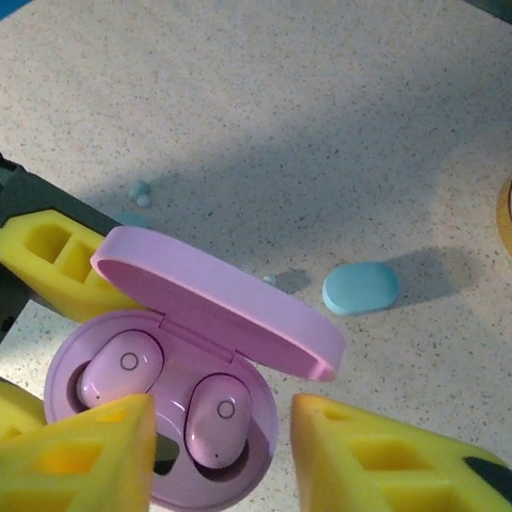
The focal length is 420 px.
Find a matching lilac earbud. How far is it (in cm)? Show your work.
Location: (219, 415)
Edges: (210, 468), (226, 375)
Size in pixels = √((226 − 210)² + (468 − 375)²) = 94 px
Real size ≈ 2.1 cm
Distance = focal length × real size ÷ size in pixels = 420 × 2.1 ÷ 94 = 9.4 cm
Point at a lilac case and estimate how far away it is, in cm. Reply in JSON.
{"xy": [213, 317], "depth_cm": 10.4}
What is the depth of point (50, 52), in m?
0.495
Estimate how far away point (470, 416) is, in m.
0.315
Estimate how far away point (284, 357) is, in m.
0.101
